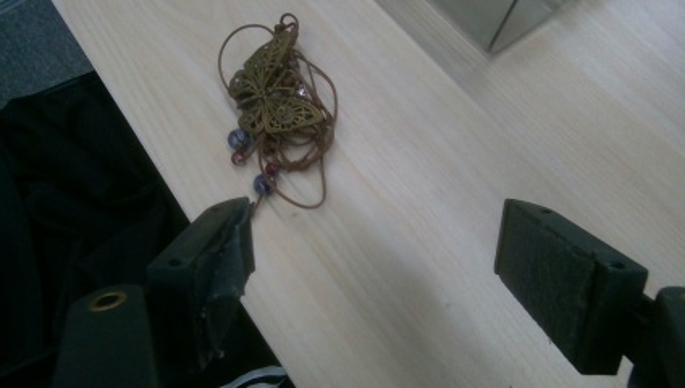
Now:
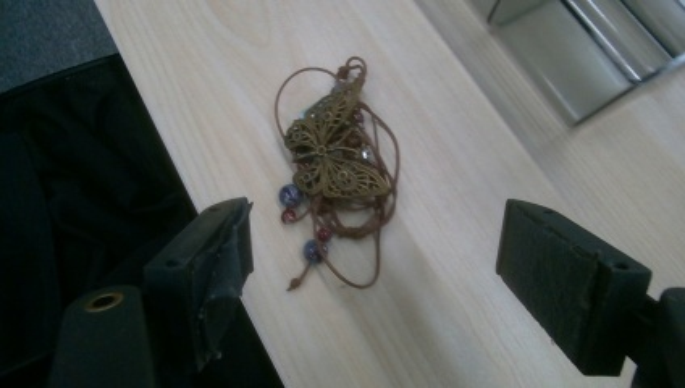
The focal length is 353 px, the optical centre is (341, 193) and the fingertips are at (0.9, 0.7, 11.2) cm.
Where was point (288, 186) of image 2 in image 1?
[235, 131]
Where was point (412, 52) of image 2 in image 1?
[341, 8]
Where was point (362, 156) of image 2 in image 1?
[298, 93]
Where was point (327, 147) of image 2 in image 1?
[265, 90]
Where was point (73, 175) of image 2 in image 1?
[49, 176]
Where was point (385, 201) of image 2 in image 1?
[324, 132]
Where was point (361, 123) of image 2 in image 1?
[295, 68]
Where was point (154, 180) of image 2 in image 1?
[128, 173]
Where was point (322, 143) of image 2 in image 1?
[261, 87]
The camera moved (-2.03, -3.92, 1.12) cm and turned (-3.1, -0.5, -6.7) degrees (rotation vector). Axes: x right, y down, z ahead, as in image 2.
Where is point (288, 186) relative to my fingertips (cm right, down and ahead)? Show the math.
Same point in image 1: (235, 131)
Lens distortion: small
With the camera's turn undone = (235, 131) rotated by (3.1, 0.5, 6.7) degrees = (246, 99)
Disparity in y = 99 - 186 = -87 px
Pixels from centre = 99 - 193 = -94 px
Depth = (focal length × move down - pixels from centre × move ahead) / disparity = (353 × (-3.92) - (-94) × 1.12) / (-87) = (-1383.76 - (-105.28)) / (-87) = -1278.48 / (-87) = 14.7 cm
Right of the camera = (x - centre x) × depth / focal length = (288 - 341) × 14.7 / 353 = -2.2 cm
Down from the camera = (y - centre y) × depth / focal length = (186 - 193) × 14.7 / 353 = -0.3 cm
From the fingertips = (right, down, depth) - fingertips = (-2.2, -0.3, 14.7) - (0.9, 0.7, 11.2) = (-3.1, -1.0, 3.5) cm
Between the fingers? no
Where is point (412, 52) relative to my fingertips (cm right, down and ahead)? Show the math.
Same point in image 1: (341, 8)
Lens distortion: small
With the camera's turn undone = (341, 8) rotated by (3.1, 0.5, 6.7) degrees = (368, -16)
Disparity in y = -16 - 52 = -68 px
Pixels from centre = -16 - 193 = -209 px
Depth = (focal length × move down - pixels from centre × move ahead) / disparity = (353 × (-3.92) - (-209) × 1.12) / (-68) = (-1383.76 - (-234.08)) / (-68) = -1149.68 / (-68) = 16.9 cm
Right of the camera = (x - centre x) × depth / focal length = (412 - 341) × 16.9 / 353 = 3.4 cm
Down from the camera = (y - centre y) × depth / focal length = (52 - 193) × 16.9 / 353 = -6.8 cm
From the fingertips = (right, down, depth) - fingertips = (3.4, -6.8, 16.9) - (0.9, 0.7, 11.2) = (2.5, -7.5, 5.7) cm
Between the fingers? no
